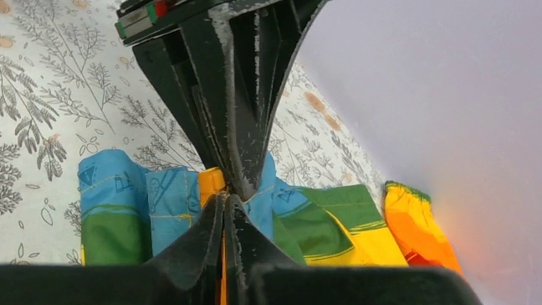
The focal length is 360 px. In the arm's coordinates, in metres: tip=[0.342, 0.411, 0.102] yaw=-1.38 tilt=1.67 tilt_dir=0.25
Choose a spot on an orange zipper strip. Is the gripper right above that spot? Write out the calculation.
Orange zipper strip: at (211, 180)
Going straight down, the gripper lands at: (135, 293)
Error right in the image ~ -0.006 m (measured in the arm's xy plane; from this camera angle, the point appears right of the landing spot)
Error up in the image ~ 0.011 m
Image right, in the arm's axes = (cos(yaw), sin(yaw)) = (cos(-1.38), sin(-1.38)) = (0.190, -0.982)
Image up, in the arm's axes = (-sin(yaw), cos(yaw)) = (0.982, 0.190)
Move = error right * image right + error up * image up = -0.006 * (0.190, -0.982) + 0.011 * (0.982, 0.190) = (0.010, 0.008) m
New position = tip + move = (0.342, 0.411) + (0.010, 0.008) = (0.352, 0.419) m
Distance to move = sqrt(0.010**2 + 0.008**2) = 0.013 m
Lined up (within 0.02 m)? 0.013 < 0.02, so yes
